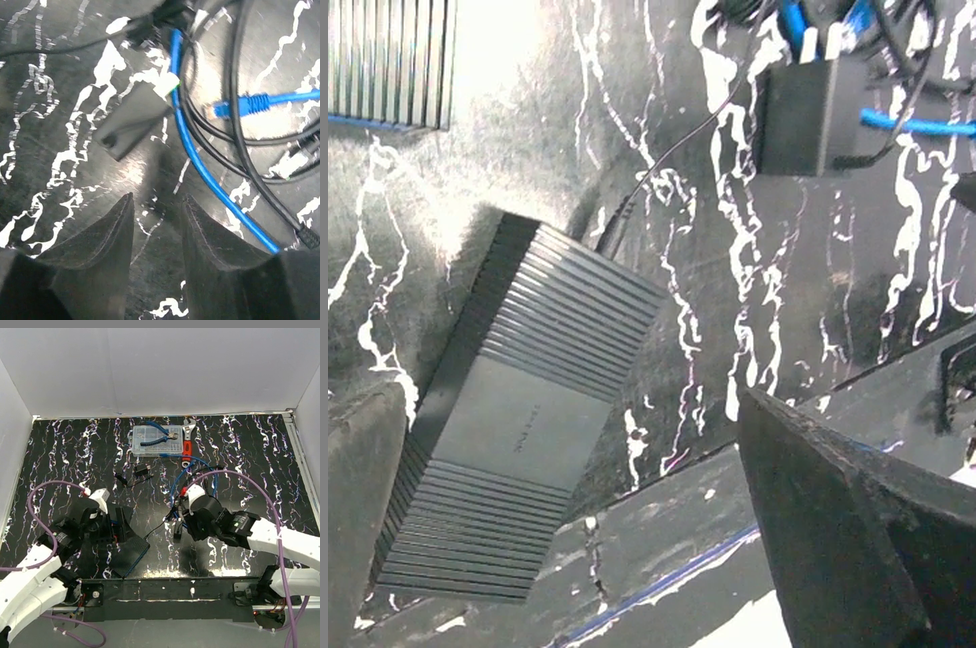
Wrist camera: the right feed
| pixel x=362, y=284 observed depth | 18.6 cm |
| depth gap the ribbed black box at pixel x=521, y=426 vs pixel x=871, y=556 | 12.2 cm |
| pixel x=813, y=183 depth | 31.5 cm |
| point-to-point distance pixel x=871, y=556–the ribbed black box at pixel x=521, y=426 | 14.6 cm |
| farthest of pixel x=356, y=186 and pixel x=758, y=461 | pixel x=356, y=186 |
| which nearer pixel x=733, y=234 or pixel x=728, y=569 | pixel x=733, y=234 |
